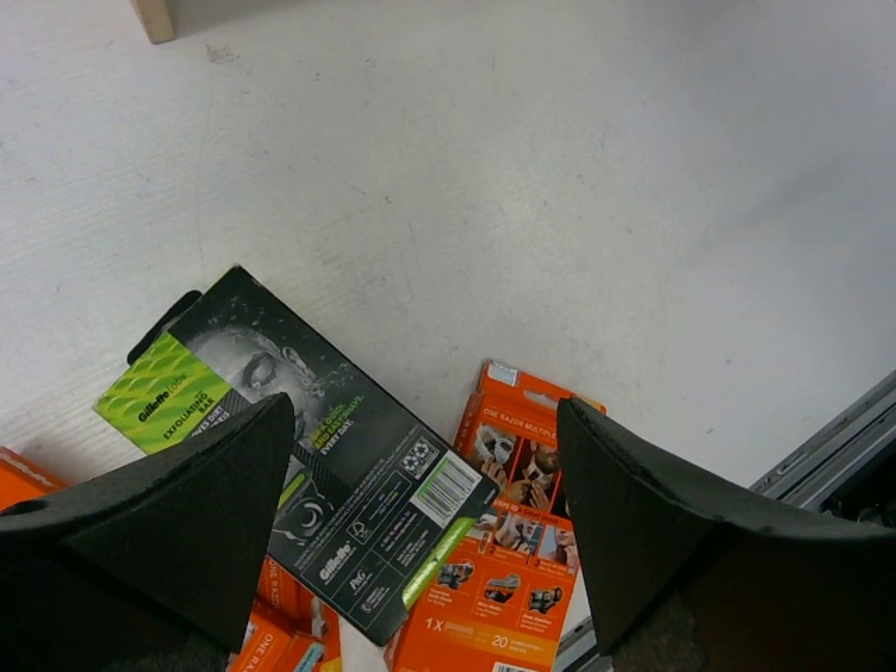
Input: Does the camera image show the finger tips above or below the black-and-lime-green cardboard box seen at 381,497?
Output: above
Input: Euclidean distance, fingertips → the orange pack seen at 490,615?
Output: 23.7 centimetres
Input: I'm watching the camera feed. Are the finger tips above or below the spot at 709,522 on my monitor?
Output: above
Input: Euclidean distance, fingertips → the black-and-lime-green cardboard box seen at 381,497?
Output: 13.9 centimetres
